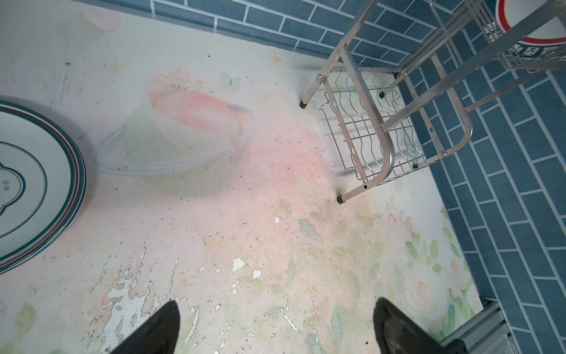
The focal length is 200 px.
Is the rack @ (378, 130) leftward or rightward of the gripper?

right

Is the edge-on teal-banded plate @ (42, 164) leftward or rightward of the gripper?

left

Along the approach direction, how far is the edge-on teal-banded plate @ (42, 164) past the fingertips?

around 18 cm

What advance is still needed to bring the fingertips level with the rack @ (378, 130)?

around 25 cm

